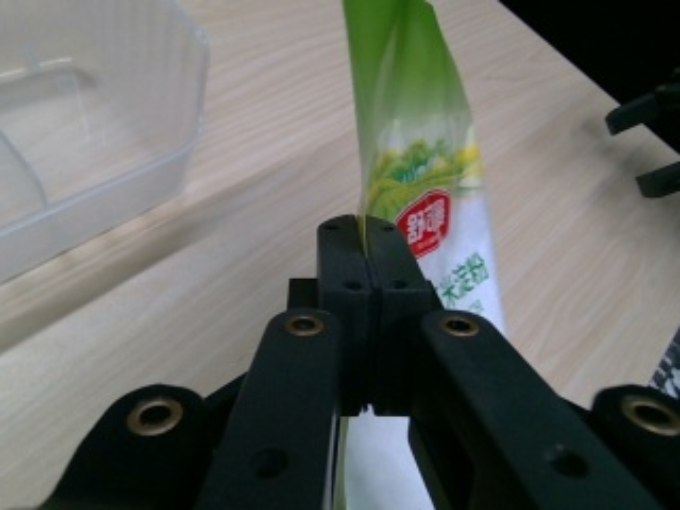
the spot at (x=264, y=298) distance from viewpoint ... 10.3 inches
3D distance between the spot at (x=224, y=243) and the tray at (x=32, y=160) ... 4.6 inches
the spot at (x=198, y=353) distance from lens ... 9.2 inches
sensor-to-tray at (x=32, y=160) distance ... 10.1 inches
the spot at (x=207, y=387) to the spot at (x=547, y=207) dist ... 11.9 inches
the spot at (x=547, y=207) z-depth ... 15.1 inches
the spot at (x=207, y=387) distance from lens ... 9.0 inches
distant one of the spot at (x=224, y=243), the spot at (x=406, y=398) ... the spot at (x=224, y=243)
